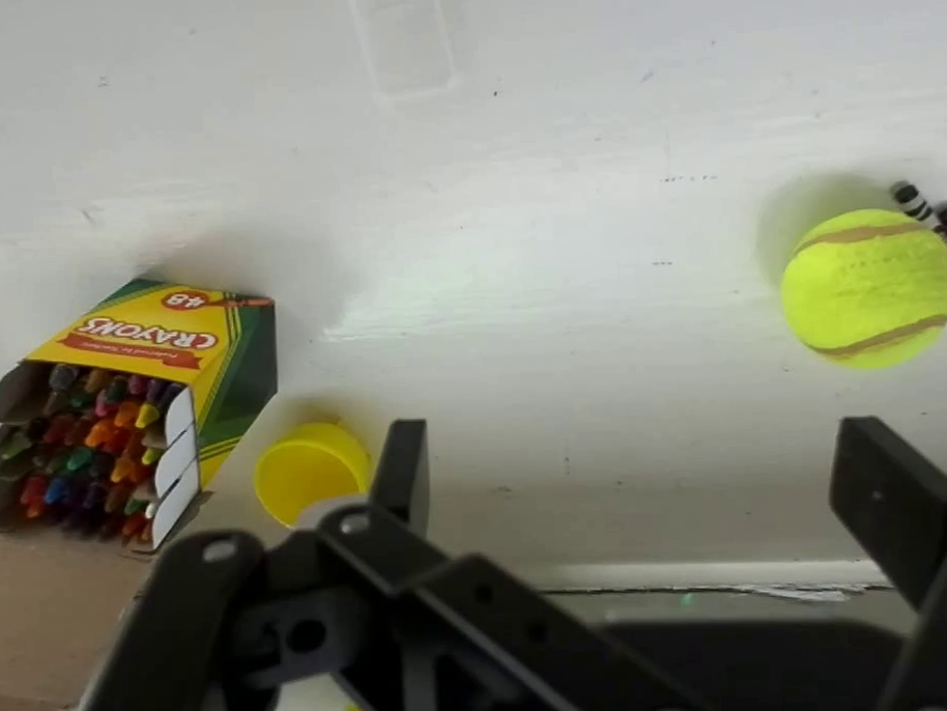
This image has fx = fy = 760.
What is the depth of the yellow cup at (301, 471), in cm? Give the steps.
Real span ≈ 6.1 cm
Edges: (255, 492), (363, 445)
Span in the image = √((363 − 255)² + (492 − 445)²) = 118 px
Depth = focal length × real span ÷ span in the image = 760 × 6.1 ÷ 118 = 39.3 cm
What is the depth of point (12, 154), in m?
0.361
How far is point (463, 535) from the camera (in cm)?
44.2
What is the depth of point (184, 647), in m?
0.089
